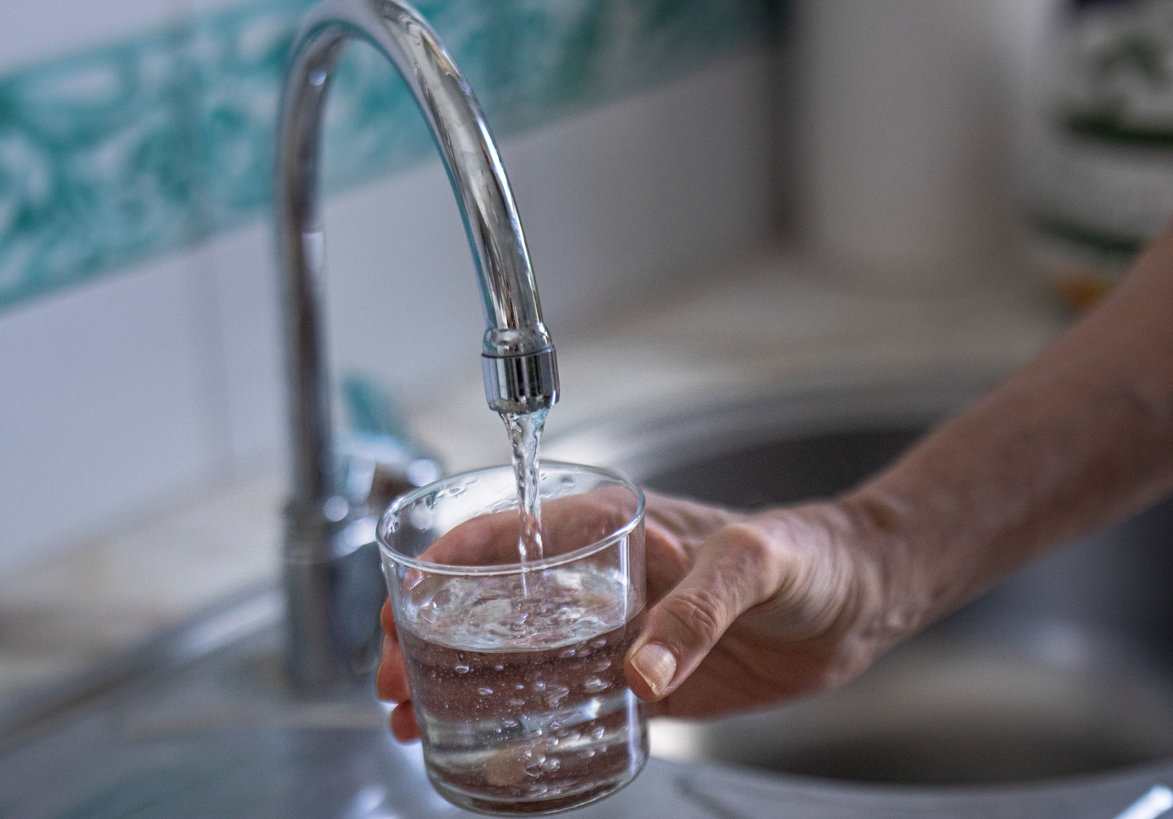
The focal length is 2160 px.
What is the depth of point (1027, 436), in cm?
87.1
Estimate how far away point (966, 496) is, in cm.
84.8
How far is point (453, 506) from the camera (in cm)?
66.6
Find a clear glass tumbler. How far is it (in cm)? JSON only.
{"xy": [520, 635], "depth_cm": 61.4}
